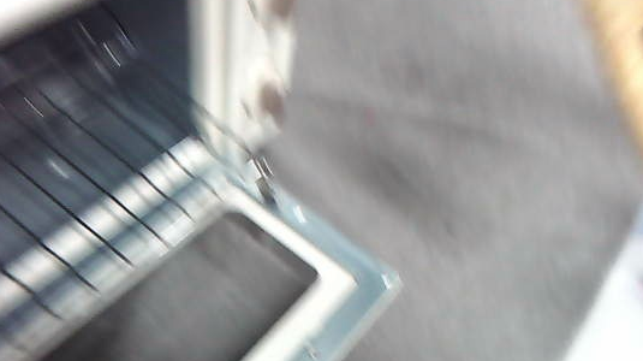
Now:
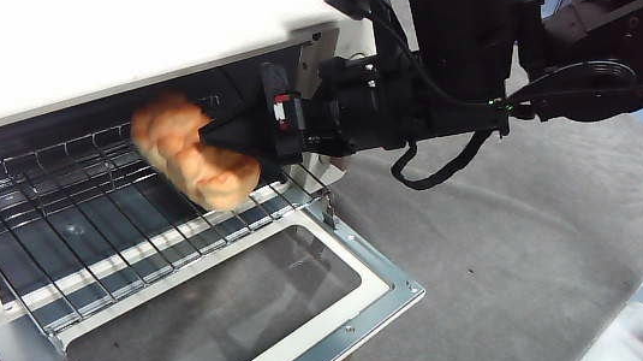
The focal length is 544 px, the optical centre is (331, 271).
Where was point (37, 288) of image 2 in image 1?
out of view
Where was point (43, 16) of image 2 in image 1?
out of view
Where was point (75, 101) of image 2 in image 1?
out of view
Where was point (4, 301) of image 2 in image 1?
out of view
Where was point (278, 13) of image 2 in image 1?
out of view
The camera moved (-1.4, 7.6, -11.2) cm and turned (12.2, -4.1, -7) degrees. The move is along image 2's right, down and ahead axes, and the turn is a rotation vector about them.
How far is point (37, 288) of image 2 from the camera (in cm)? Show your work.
Match in image 1: out of view, so can't triangulate
Depth ≈ 39.0 cm
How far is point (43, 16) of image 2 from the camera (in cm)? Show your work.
Match in image 1: out of view, so can't triangulate
Depth ≈ 31.7 cm
